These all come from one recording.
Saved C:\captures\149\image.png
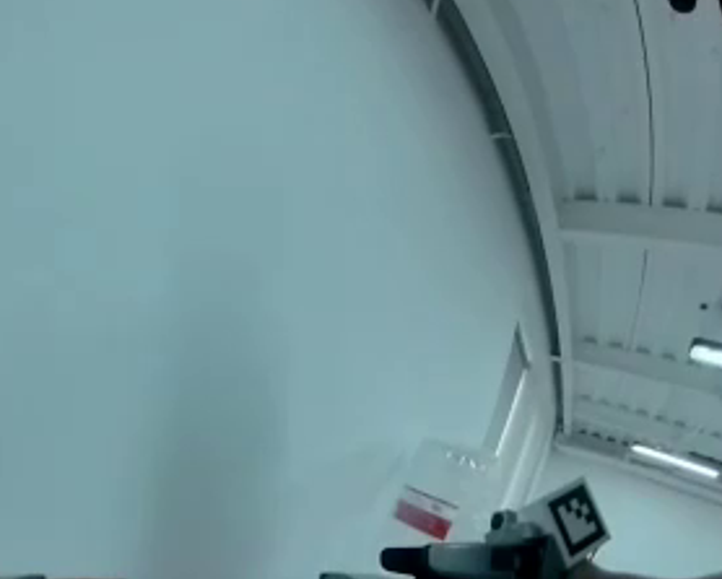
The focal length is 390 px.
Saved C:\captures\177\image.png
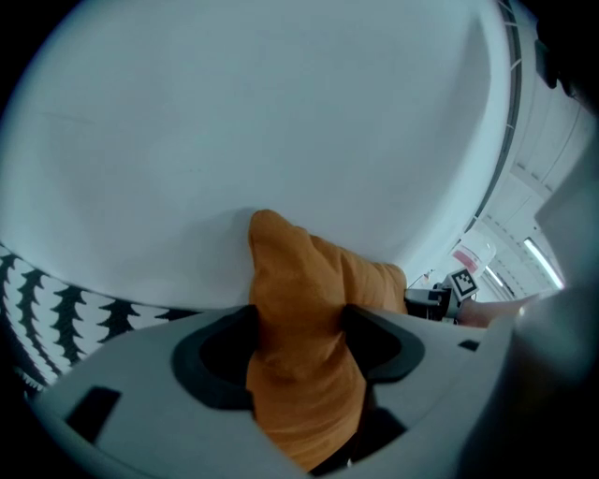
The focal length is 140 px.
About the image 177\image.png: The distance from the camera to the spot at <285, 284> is 3.0 in.
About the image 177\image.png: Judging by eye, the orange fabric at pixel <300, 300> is 3.0 in from the camera.
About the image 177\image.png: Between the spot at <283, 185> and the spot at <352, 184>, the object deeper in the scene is the spot at <352, 184>.
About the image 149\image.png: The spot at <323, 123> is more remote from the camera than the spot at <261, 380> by 7.0 in.
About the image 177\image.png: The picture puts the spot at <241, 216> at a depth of 3.4 in.
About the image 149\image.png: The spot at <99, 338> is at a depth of 18.4 in.
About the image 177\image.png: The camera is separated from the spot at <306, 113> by 2.5 in.
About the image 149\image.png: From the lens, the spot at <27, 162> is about 15.3 in away.
